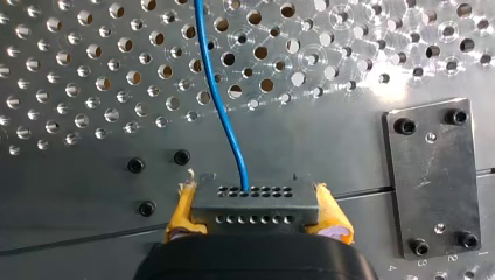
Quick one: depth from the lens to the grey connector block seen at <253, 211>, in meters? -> About 0.107 meters.
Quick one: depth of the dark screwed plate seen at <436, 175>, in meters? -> About 0.221 meters.
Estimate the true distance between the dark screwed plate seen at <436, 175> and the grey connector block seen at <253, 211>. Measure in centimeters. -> roughly 16.2 centimeters
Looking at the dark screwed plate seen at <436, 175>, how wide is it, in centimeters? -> About 5.2 centimeters, judging by the image.
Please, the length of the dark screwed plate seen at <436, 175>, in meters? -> Maybe 0.101 meters.
